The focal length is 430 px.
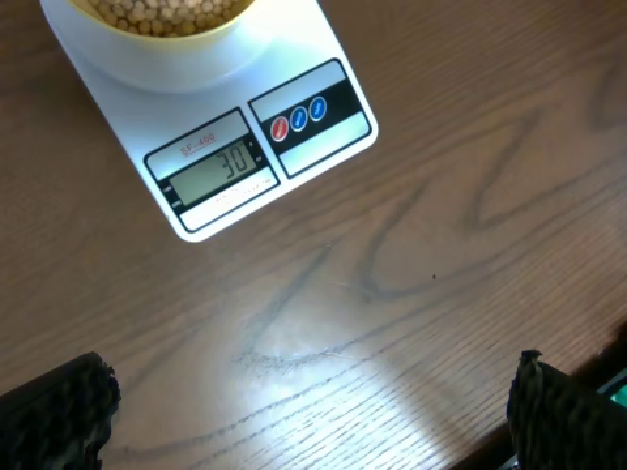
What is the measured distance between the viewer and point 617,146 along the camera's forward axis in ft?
1.13

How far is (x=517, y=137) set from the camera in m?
0.33

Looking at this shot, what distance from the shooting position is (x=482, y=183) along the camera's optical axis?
1.061 ft

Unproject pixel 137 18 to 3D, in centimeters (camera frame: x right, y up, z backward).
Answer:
(-9.4, 11.5, -22.5)

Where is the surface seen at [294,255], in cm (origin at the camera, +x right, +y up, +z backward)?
(-1.3, -1.4, -29.8)

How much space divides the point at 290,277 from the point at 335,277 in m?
0.03

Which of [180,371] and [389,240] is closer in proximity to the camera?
[180,371]

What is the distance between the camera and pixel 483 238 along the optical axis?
32.5cm

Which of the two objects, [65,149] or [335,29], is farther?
[335,29]

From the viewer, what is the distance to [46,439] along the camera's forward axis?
3.06 inches

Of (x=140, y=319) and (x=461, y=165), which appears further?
(x=461, y=165)

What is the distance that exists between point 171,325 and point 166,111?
138mm

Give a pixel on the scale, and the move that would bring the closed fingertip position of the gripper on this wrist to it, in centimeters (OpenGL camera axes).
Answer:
(227,111), offset (-5.4, 11.1, -17.2)

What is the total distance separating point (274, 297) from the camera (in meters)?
0.30

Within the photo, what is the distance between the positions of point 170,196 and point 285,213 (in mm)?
77

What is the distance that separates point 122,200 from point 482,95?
27.1cm

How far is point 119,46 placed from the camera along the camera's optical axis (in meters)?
0.22

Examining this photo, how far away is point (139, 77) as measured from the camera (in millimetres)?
237
